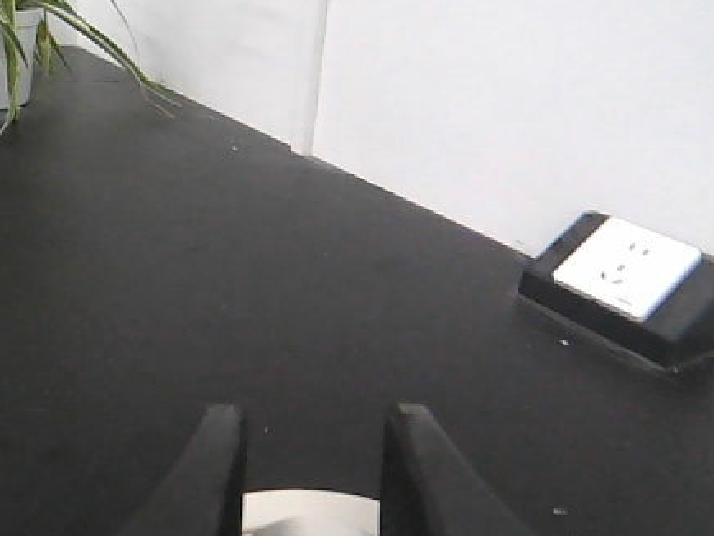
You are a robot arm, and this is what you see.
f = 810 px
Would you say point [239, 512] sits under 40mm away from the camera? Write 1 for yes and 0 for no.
0

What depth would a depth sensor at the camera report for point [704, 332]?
649mm.

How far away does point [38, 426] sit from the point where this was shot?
456mm.

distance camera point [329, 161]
1031mm.

